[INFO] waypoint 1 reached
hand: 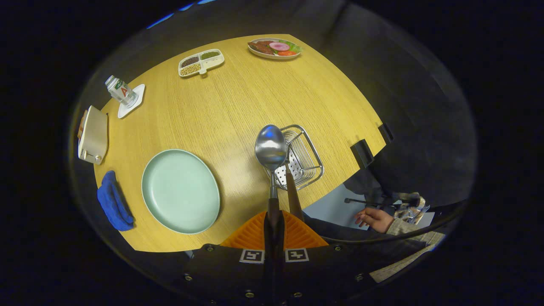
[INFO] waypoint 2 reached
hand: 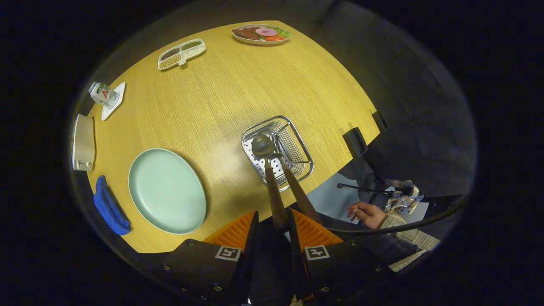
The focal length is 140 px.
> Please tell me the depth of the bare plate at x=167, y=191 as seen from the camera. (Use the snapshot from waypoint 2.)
~207 mm
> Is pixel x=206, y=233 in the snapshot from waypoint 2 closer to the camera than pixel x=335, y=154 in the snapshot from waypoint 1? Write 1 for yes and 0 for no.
1
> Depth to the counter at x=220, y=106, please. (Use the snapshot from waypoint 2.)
~263 mm
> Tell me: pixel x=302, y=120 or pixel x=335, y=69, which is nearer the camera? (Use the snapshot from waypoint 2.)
pixel x=302, y=120
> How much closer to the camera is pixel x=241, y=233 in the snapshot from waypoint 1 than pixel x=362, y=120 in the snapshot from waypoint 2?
265 mm
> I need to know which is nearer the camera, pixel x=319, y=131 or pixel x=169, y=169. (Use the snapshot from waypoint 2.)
pixel x=169, y=169
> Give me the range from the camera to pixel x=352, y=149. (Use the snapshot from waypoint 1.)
~343 mm
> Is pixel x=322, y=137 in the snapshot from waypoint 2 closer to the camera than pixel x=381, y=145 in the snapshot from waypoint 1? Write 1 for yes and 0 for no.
1
